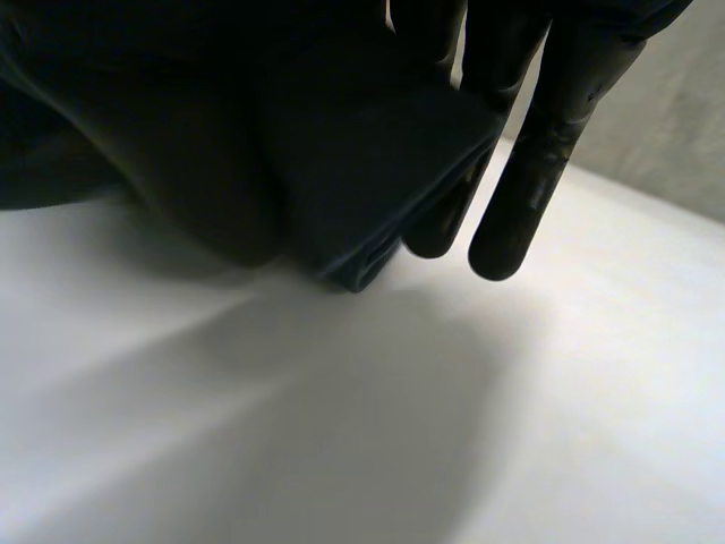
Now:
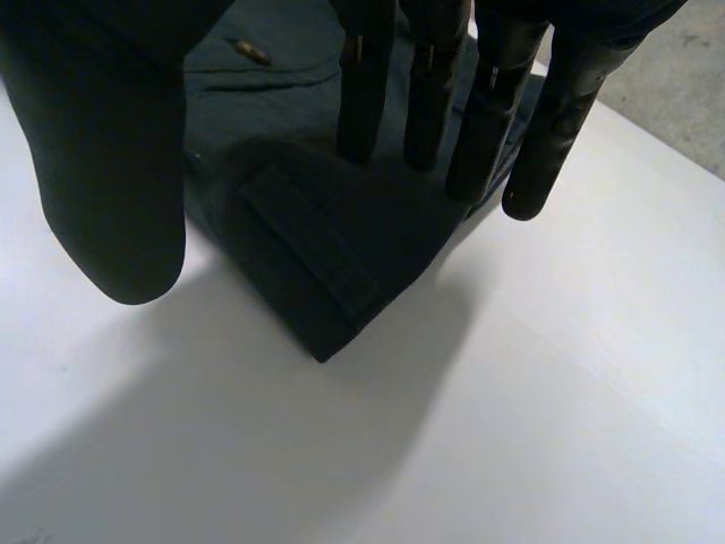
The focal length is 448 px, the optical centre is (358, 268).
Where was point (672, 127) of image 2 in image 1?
out of view
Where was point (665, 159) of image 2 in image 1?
out of view
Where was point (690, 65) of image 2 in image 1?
out of view
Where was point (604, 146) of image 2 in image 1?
out of view
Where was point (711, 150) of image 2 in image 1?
out of view
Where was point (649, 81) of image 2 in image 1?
out of view
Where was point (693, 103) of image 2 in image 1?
out of view
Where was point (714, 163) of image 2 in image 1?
out of view
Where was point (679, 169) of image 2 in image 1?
out of view
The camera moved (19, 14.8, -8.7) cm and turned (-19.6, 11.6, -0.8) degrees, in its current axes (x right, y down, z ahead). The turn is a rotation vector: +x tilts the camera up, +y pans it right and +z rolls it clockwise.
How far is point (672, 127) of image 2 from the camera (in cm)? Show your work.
Match in image 1: out of view, so can't triangulate
Depth: about 58.3 cm
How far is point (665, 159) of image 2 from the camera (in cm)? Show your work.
Match in image 1: out of view, so can't triangulate
Depth: about 54.8 cm
